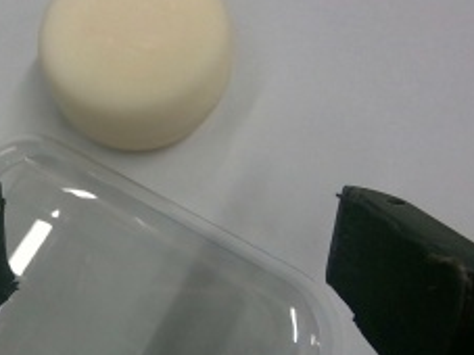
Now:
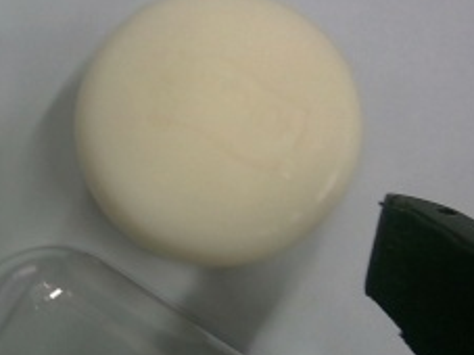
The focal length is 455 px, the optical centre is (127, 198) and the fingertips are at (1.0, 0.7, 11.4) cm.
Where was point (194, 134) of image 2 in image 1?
[110, 38]
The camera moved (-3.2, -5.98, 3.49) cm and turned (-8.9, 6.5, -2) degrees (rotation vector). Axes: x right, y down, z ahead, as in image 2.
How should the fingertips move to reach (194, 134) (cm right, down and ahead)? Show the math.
Same point in image 1: (110, 38)
Lens distortion: small
With the camera's turn undone = (110, 38) rotated by (8.9, -6.5, 2) degrees = (62, -51)
Parallax in y = -51 - 134 = -185 px
Pixels from centre = -51 - 198 = -249 px
Depth = (focal length * move down - pixels from centre * move ahead) / parallax = (455 * (-5.98) - (-249) * 3.49) / (-185) = (-2720.9 - (-869.01)) / (-185) = -1851.89 / (-185) = 10.0 cm
Right of the camera = (x - centre x) * depth / focal length = (194 - 127) * 10.0 / 455 = 1.5 cm
Down from the camera = (y - centre y) * depth / focal length = (134 - 198) * 10.0 / 455 = -1.4 cm
Offset = (right, down, depth) - fingertips = (1.5, -1.4, 10.0) - (1.0, 0.7, 11.4) = (0.5, -2.1, -1.4) cm
Would the fingertips close on that exact spot? no
